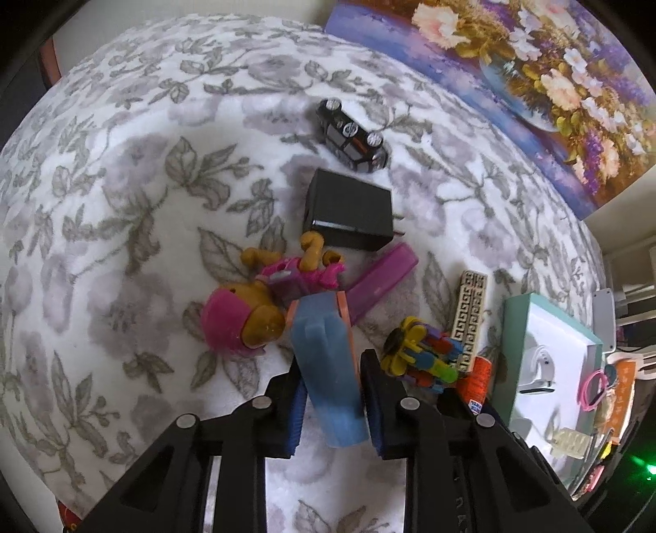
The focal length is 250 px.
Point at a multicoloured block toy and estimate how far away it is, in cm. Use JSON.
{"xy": [422, 356], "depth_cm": 12.4}
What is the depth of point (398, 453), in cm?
6.3
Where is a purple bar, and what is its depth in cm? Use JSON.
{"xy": [383, 276], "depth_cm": 15.5}
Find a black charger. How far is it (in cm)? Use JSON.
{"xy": [349, 209], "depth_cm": 13.8}
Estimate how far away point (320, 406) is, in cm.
9.0
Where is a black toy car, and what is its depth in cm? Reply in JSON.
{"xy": [352, 135], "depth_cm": 15.3}
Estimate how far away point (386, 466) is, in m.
0.138
